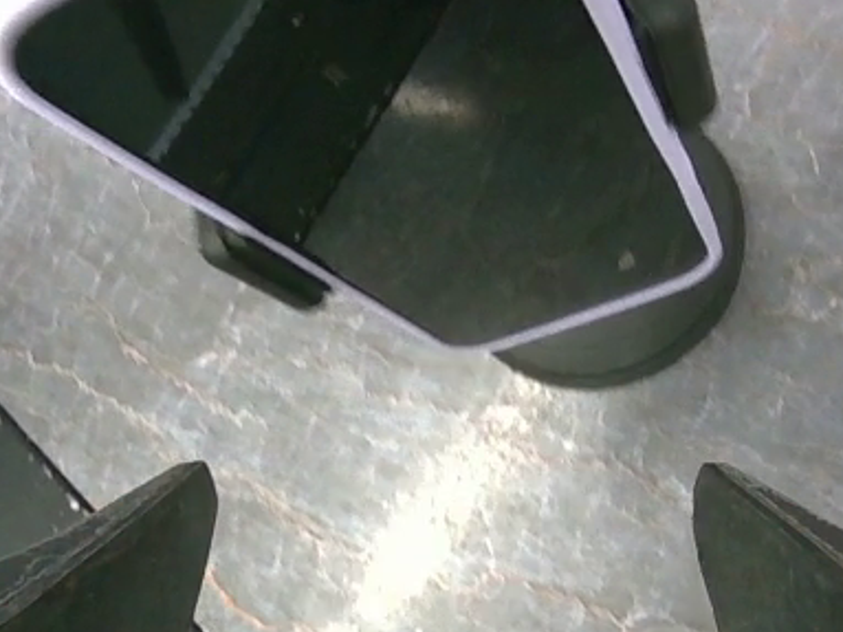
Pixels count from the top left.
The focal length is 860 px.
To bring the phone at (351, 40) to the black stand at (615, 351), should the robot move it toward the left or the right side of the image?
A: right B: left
A

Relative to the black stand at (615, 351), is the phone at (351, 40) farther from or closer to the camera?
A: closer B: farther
A

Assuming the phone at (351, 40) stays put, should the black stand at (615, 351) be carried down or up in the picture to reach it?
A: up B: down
A

